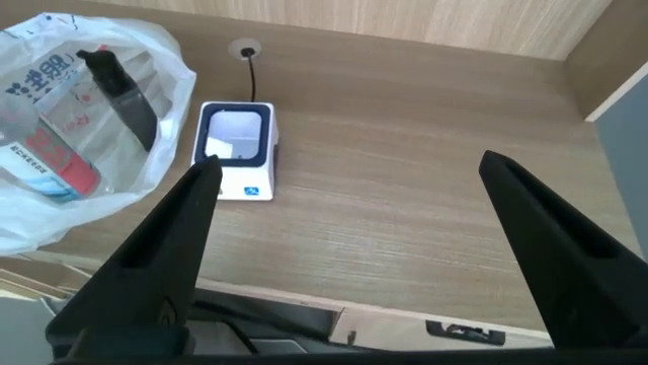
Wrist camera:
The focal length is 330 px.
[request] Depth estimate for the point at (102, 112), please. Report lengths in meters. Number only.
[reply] 0.489
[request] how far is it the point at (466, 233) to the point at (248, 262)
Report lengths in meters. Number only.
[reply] 0.279
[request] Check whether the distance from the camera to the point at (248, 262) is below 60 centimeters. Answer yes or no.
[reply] yes
